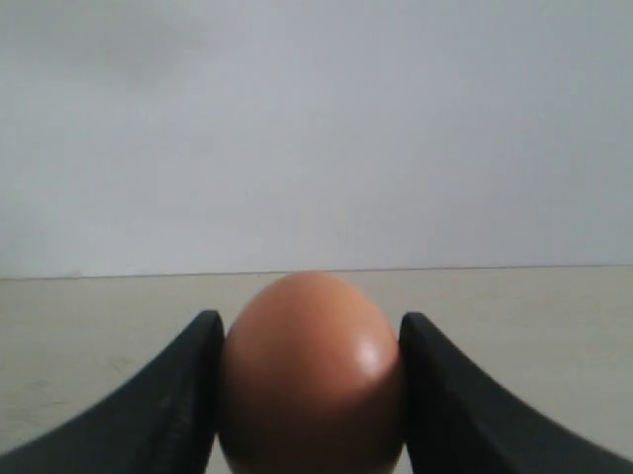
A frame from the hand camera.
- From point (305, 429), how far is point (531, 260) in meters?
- 0.527 meters
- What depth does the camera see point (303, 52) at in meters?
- 0.415 meters
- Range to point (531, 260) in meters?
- 0.554 meters
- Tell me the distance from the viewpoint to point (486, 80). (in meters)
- 0.436 meters
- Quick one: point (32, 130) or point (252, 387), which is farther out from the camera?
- point (32, 130)
